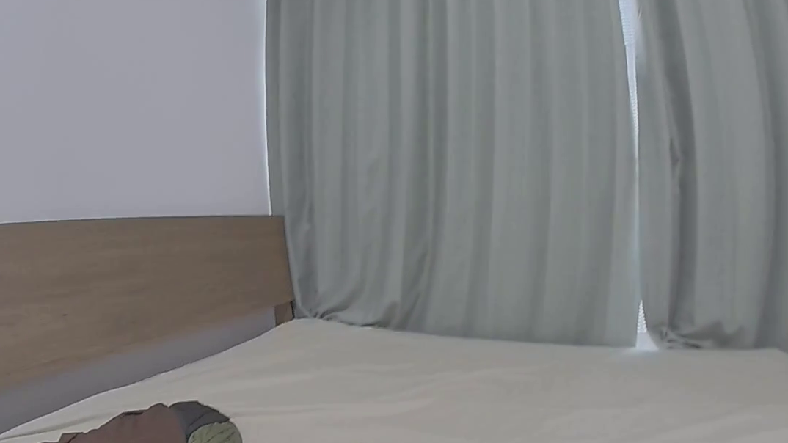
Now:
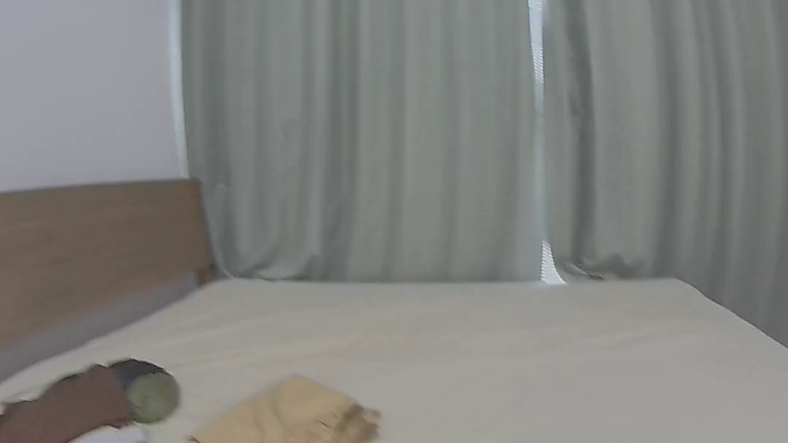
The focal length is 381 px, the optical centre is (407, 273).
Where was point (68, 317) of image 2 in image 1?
[141, 347]
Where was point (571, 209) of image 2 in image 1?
[669, 267]
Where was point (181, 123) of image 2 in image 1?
[267, 161]
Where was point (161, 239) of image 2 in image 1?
[241, 275]
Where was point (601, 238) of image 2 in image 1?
[700, 302]
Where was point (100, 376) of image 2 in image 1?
[161, 416]
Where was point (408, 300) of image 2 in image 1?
[488, 359]
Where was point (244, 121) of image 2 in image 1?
[329, 162]
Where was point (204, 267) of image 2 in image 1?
[283, 304]
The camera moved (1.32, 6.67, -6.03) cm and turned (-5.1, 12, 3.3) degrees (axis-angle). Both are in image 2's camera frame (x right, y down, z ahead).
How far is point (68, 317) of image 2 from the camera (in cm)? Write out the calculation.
Match in image 1: (141, 347)
Lens distortion: too large to triangulate
Depth ≈ 92.2 cm
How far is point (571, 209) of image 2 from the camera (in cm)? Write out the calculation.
Match in image 1: (669, 267)
Lens distortion: too large to triangulate
Depth ≈ 133.8 cm
